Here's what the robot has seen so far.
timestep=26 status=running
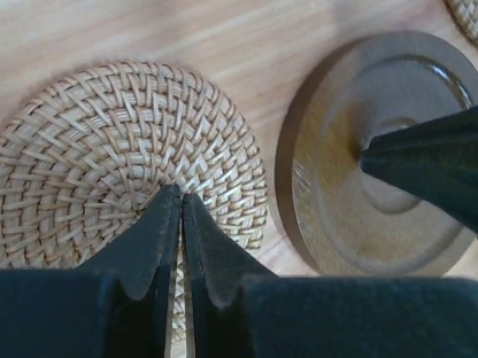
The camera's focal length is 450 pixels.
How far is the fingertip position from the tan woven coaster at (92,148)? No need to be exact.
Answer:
roughly 32 mm
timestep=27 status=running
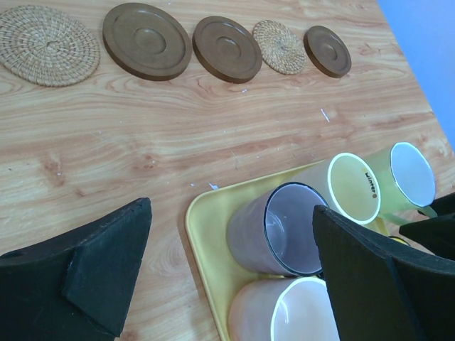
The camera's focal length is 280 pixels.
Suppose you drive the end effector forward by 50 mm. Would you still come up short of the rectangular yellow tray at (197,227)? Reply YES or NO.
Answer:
YES
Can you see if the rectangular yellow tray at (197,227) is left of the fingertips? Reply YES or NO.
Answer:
YES
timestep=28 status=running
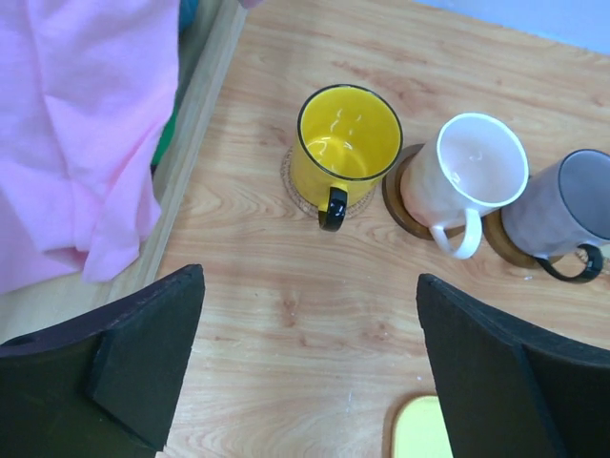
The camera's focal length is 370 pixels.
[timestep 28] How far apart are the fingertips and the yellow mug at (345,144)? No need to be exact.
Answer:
roughly 266 mm
